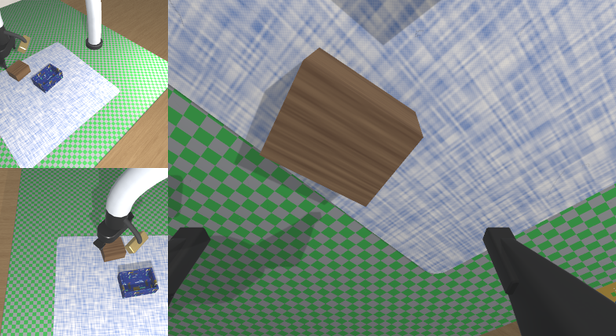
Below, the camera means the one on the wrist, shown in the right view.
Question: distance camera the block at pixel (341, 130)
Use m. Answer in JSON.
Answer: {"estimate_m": 0.145}

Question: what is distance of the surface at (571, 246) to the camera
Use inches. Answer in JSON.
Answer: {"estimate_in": 10.7}

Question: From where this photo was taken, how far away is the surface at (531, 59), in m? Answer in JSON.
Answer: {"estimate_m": 0.169}

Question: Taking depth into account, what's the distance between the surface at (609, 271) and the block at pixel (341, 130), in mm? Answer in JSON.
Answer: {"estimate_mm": 341}

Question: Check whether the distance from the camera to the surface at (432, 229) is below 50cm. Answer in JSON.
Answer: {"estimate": true}

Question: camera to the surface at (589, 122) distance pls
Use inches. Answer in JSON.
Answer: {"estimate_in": 7.6}

